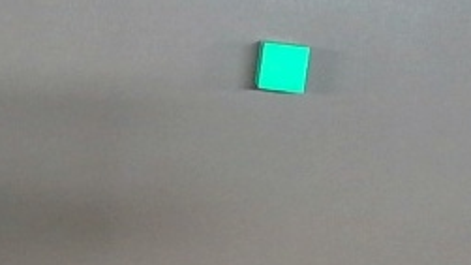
Q: I'd like to know the width of the green cube. [mm]
A: Approximately 37 millimetres.
